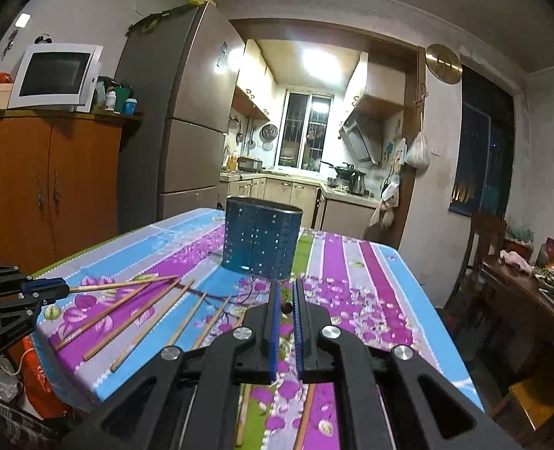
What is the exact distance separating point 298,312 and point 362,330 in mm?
290

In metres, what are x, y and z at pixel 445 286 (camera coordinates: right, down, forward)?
(1.414, 0.508, 1.523)

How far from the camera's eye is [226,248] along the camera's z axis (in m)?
0.460

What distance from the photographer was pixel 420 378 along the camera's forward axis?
0.050 m

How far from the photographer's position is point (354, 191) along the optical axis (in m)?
2.122

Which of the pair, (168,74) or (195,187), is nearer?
(168,74)

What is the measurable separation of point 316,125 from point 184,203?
3.040 meters

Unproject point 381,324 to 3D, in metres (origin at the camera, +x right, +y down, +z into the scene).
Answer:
(0.176, 0.168, 0.336)

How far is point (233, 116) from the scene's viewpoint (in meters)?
2.917

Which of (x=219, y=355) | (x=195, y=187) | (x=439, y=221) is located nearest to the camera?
(x=219, y=355)

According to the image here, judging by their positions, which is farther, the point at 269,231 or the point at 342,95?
the point at 342,95

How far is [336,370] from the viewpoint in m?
0.063

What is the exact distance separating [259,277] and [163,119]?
2.966 ft

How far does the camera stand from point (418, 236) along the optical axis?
1.468 meters

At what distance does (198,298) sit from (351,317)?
257mm

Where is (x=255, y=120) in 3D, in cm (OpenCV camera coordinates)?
(-36.1, -169.5, 350.3)

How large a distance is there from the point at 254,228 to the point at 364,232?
1.584 m

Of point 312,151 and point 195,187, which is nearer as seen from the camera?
point 195,187

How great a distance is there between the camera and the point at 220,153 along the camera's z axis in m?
1.418

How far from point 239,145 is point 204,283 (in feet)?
10.739

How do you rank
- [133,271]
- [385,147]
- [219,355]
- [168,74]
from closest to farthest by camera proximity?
[219,355] → [133,271] → [168,74] → [385,147]

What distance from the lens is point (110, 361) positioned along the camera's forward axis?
7.14 inches

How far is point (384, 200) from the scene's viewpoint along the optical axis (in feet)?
5.110
